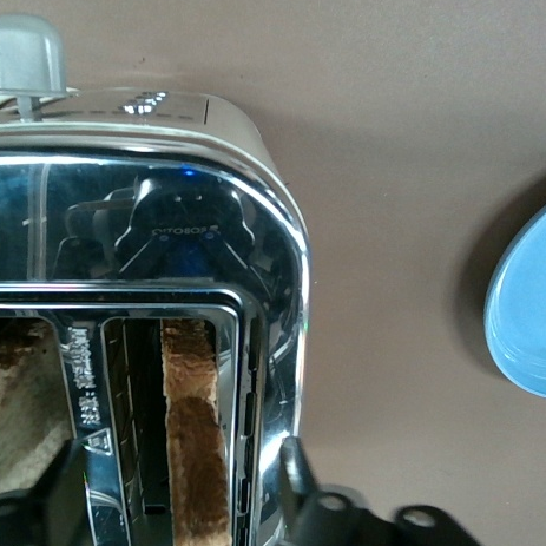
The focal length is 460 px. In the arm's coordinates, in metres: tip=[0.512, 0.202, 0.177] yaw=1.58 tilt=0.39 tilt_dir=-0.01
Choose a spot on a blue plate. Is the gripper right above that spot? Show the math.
Blue plate: at (534, 314)
Spot straight below the gripper: (183, 457)
Gap right in the picture ≈ 0.257 m
Gap up in the picture ≈ -0.055 m, after correcting for the viewing angle (in raw pixels, the point is above the landing spot)
Picture right, in the arm's axes = (cos(yaw), sin(yaw)) = (cos(1.58), sin(1.58)) = (-0.009, 1.000)
Picture up, in the arm's axes = (-sin(yaw), cos(yaw)) = (-1.000, -0.009)
Move = gap right * picture right + gap up * picture up = 0.257 * (-0.009, 1.000) + (-0.055) * (-1.000, -0.009) = (0.053, 0.257) m
Target = tip + move = (0.512, 0.202) + (0.053, 0.257) = (0.565, 0.459) m
Length of the move = sqrt(0.053^2 + 0.257^2) = 0.262 m
Lined up (within 0.02 m)? 0.262 >= 0.02, so no
